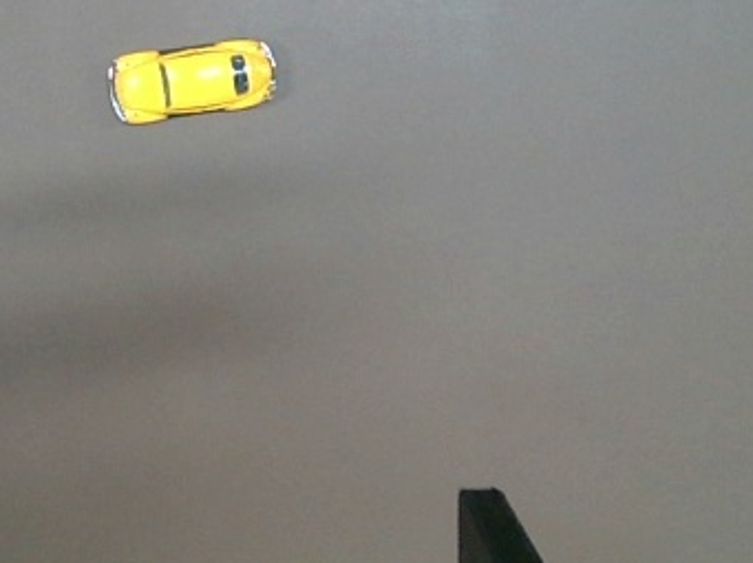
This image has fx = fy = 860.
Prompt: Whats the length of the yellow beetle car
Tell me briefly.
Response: 10.8cm, roughly.

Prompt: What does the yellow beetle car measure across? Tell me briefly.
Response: Maybe 4.4cm.

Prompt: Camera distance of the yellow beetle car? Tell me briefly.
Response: It's 55.9cm away.

